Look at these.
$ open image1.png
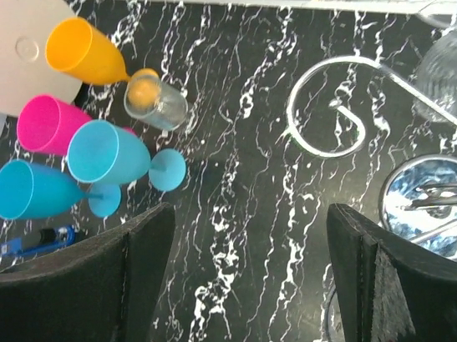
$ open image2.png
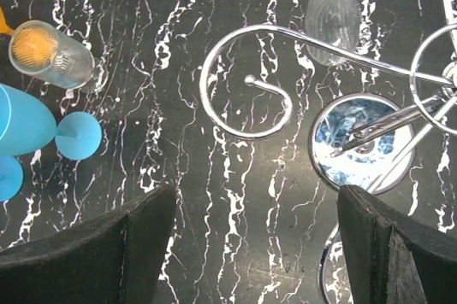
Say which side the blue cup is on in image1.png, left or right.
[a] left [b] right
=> [a] left
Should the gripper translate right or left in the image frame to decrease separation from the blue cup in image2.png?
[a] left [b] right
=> [a] left
